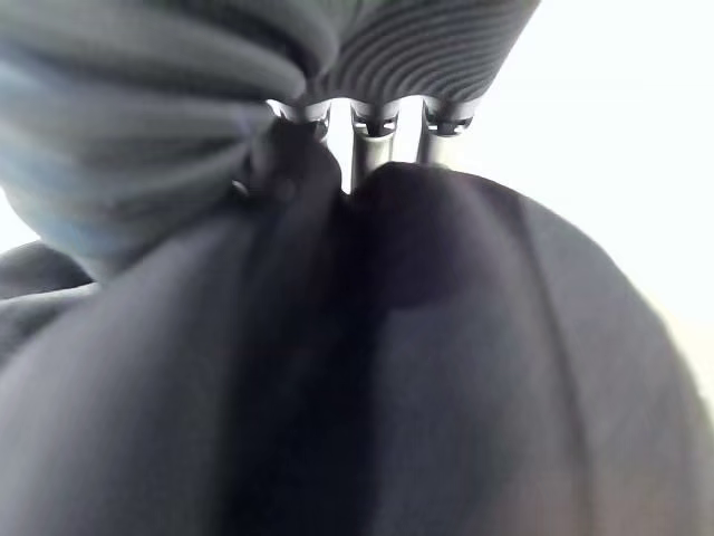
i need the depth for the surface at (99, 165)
6.1 centimeters
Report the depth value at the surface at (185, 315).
7.5 centimeters
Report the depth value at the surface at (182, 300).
7.4 centimeters
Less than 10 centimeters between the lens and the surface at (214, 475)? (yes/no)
Yes
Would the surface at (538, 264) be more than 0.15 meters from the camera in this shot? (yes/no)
No
